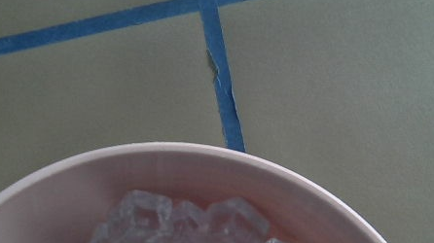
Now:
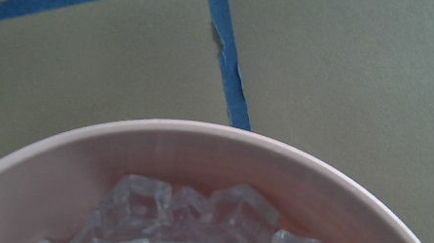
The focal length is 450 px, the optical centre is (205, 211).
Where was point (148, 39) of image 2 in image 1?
[148, 66]
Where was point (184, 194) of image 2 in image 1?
[183, 207]
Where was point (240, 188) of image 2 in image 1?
[233, 201]
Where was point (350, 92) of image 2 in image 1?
[335, 112]
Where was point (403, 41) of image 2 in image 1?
[382, 64]
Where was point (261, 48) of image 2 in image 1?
[252, 72]
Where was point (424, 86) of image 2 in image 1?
[403, 105]
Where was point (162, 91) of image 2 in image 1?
[162, 114]
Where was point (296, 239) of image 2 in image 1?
out of view
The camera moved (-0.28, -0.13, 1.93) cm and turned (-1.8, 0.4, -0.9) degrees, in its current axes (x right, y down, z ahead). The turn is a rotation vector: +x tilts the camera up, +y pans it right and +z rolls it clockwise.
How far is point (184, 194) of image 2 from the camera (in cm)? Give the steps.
Match in image 1: (183, 207)
Lens distortion: small
With the camera's turn undone = (183, 207) rotated by (1.8, -0.4, 0.9) degrees = (180, 192)
Shift in x = 180 - 184 = -4 px, too small to triangulate
Estimated depth ≈ 19.0 cm
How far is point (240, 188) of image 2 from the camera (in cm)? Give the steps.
Match in image 1: (233, 201)
Lens distortion: small
With the camera's turn undone = (233, 201) rotated by (1.8, -0.4, 0.9) degrees = (230, 187)
Shift in x = 230 - 240 = -10 px
Pixels from centre = 230 - 205 = 25 px
Depth = (focal length · move right - pixels from centre · move ahead) / shift = (450 · (-0.28) - 25 · 1.93) / (-10) = (-126 - 48.25) / (-10) = -174.25 / (-10) = 17.4 cm
